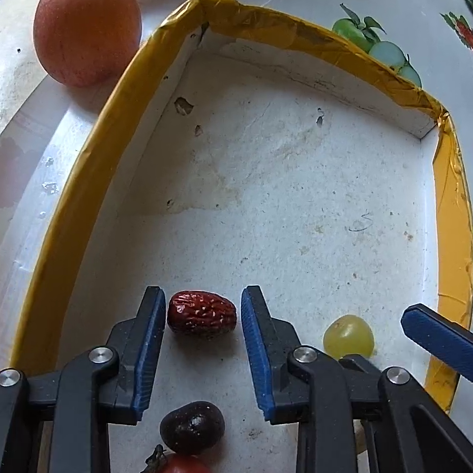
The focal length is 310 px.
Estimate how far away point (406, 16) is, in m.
0.21
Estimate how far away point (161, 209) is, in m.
0.15
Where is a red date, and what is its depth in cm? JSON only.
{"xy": [201, 315], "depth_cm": 12.2}
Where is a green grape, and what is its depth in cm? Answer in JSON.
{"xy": [349, 335], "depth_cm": 12.3}
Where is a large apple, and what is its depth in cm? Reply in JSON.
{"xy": [87, 27], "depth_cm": 13.5}
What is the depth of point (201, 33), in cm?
16.9
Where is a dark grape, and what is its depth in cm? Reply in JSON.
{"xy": [193, 426], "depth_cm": 10.4}
